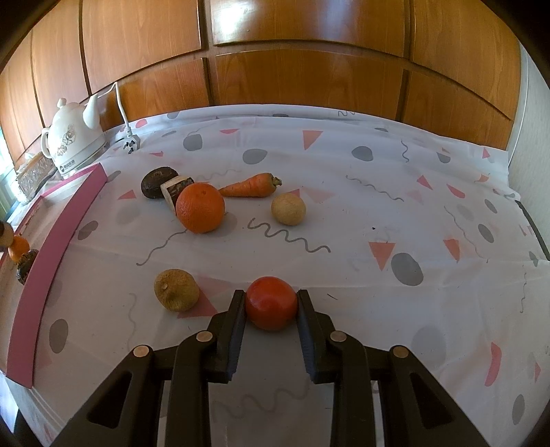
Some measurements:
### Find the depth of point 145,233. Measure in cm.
16.1

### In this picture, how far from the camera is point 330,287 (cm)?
12.7

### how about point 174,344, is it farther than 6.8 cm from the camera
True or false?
true

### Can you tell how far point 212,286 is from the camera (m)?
0.129

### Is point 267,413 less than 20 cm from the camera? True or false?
true

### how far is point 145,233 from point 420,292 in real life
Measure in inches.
8.7

